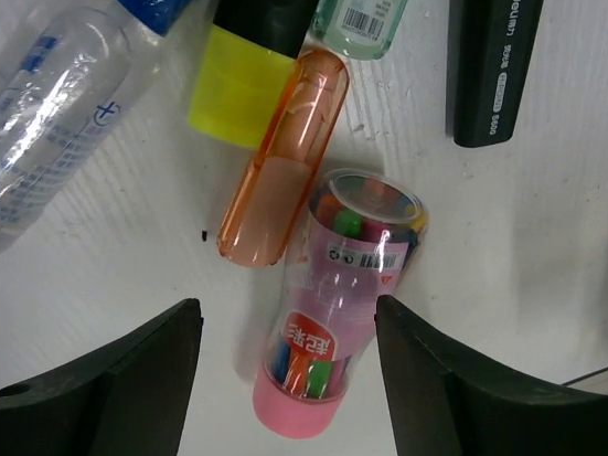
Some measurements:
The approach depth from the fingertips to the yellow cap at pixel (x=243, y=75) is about 5cm.
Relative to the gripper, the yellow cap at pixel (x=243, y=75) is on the left.
